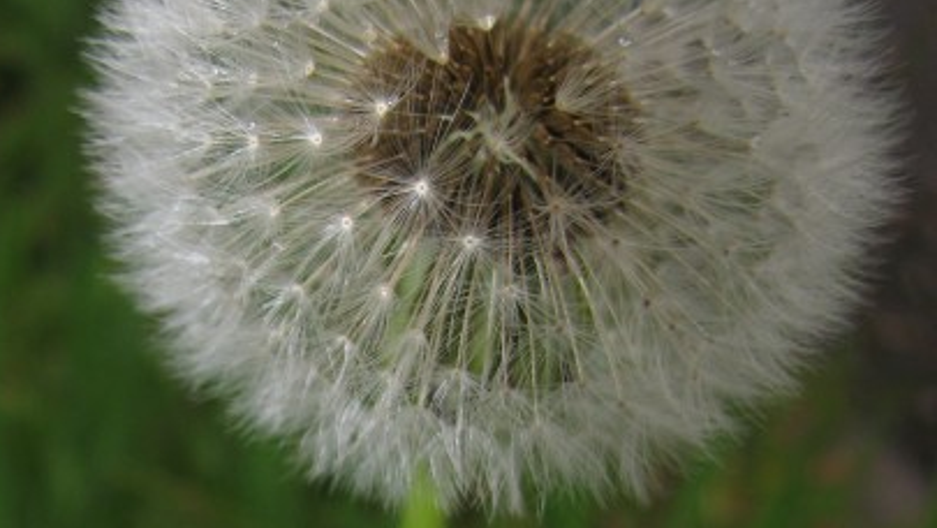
camera to the brown seed head center at pixel (496, 135) distance pls
Around 14.4 centimeters.
Tell me how far into the scene the fluffy white sphere at pixel (491, 135) sits, measured from the camera.
About 14.4 centimeters from the camera.
the depth at pixel (429, 415)?
It's 14.2 centimeters away.
Say the depth of pixel (773, 290).
The camera is 14.8 centimeters from pixel (773, 290).
Is pixel (227, 116) more than 40 centimeters from where the picture was taken? Yes or no?
No
If you stretched a string from the fluffy white sphere at pixel (491, 135) straight to pixel (773, 290), how long would it be?
Around 1.9 centimeters, point to point.
Pixel (429, 415) to the brown seed head center at pixel (496, 135), how far?
Straight line: 1.6 centimeters.
What distance separates pixel (554, 8) from the camera?
Around 15.1 centimeters.
